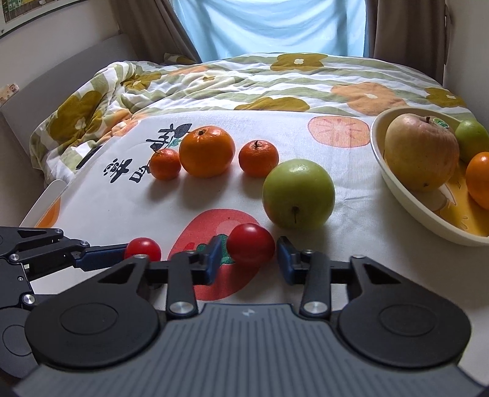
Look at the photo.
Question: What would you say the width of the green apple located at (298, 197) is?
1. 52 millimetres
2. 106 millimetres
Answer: 1

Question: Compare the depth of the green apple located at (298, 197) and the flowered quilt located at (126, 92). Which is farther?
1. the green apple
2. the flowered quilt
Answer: 2

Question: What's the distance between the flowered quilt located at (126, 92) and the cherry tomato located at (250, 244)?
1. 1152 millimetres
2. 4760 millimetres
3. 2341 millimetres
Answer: 1

